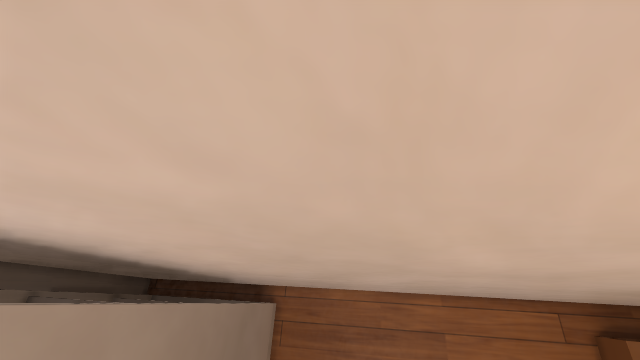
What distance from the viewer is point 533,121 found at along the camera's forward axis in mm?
101

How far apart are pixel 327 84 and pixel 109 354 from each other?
761 mm

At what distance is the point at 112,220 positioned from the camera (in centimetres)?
29.2

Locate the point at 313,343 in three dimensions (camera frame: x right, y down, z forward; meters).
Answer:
(-0.037, 0.919, 1.486)

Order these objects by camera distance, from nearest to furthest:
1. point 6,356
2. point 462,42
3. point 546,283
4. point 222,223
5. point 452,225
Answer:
point 462,42 → point 452,225 → point 222,223 → point 6,356 → point 546,283

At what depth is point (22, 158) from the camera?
0.518 feet

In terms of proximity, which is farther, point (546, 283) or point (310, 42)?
point (546, 283)

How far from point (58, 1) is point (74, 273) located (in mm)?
1783

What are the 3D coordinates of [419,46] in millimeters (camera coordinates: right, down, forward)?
(28, -38, 74)

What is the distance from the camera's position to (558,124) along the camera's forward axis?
0.101 meters

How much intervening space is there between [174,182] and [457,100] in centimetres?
17.2

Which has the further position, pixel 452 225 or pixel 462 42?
pixel 452 225

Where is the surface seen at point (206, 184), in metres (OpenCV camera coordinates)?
(-0.077, 0.003, 0.179)

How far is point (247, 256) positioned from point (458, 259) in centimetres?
35.8

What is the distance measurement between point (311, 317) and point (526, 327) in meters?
1.132

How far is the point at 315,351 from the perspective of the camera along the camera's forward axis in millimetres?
1468

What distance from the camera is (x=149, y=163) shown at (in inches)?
6.06

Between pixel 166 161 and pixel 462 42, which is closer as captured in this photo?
pixel 462 42

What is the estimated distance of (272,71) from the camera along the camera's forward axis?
0.086 m

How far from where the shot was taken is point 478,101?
9.3 cm

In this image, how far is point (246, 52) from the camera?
8.0cm

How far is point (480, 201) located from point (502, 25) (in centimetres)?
13.7

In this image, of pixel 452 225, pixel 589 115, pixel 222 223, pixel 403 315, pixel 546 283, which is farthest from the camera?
pixel 403 315
